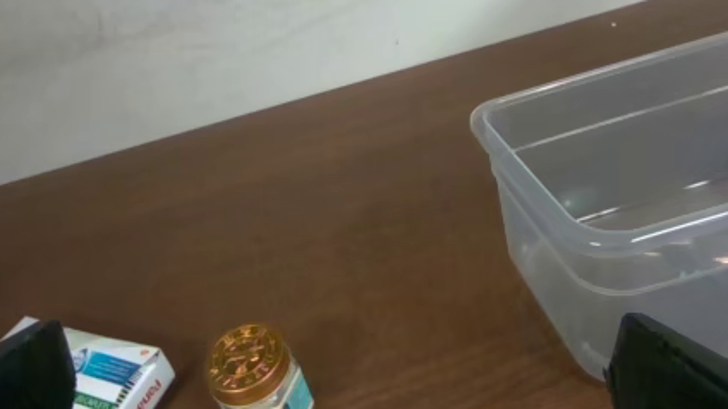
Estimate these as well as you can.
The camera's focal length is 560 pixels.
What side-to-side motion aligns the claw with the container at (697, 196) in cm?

22.1 cm right

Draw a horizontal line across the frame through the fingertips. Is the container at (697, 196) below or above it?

Above

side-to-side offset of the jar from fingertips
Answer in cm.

4.2 cm left

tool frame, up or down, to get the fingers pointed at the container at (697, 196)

Down

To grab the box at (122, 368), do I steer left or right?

Left

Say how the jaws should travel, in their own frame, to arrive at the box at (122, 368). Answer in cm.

12.2 cm left / 16.8 cm down / 14.7 cm forward

